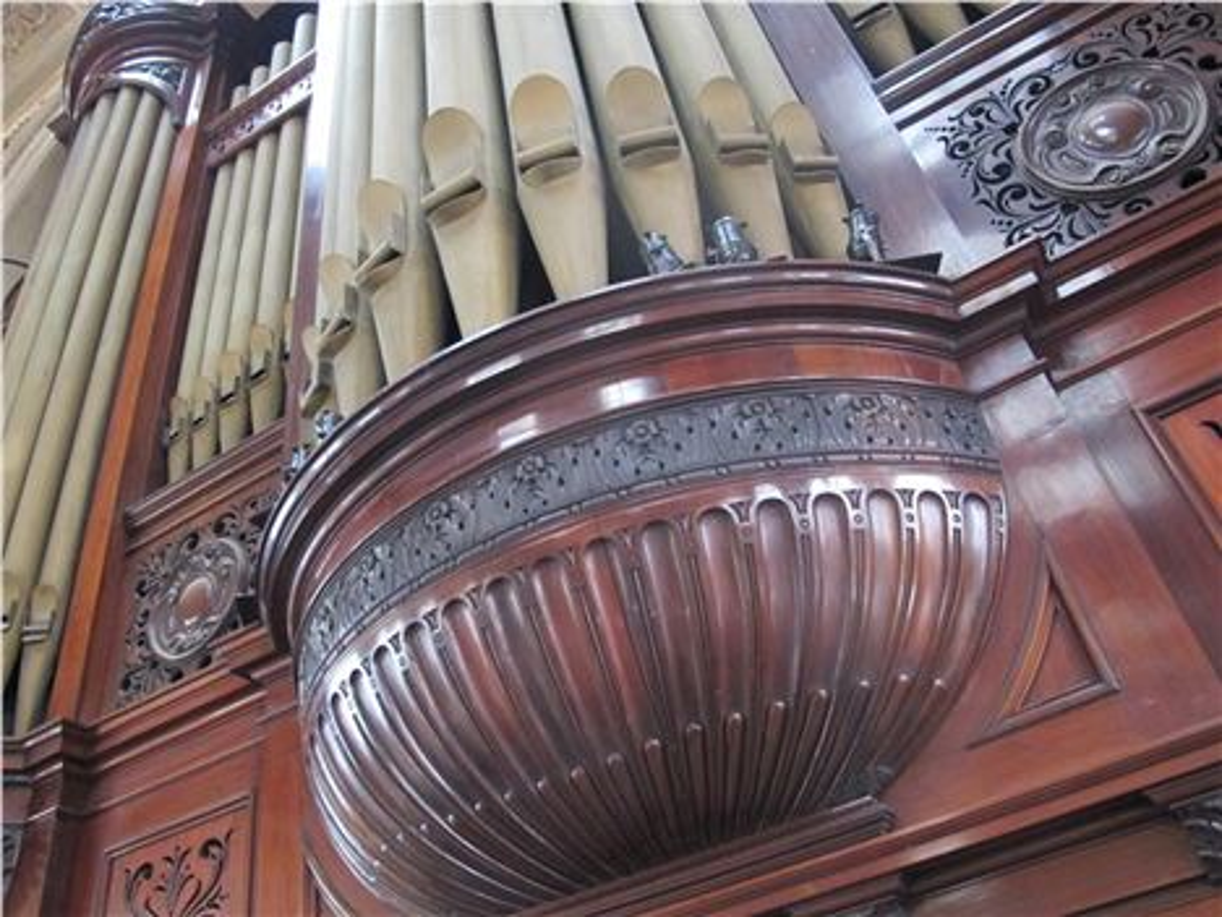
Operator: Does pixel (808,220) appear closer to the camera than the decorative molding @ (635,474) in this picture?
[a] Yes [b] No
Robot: [b] No
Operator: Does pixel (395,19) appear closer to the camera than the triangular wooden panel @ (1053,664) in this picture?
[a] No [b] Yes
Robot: [a] No
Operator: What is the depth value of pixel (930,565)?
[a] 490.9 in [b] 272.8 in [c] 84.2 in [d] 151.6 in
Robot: [d] 151.6 in
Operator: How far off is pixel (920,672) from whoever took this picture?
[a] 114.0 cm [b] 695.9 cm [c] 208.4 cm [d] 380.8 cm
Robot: [d] 380.8 cm
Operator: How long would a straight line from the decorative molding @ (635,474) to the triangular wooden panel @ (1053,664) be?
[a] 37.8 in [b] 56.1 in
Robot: [a] 37.8 in
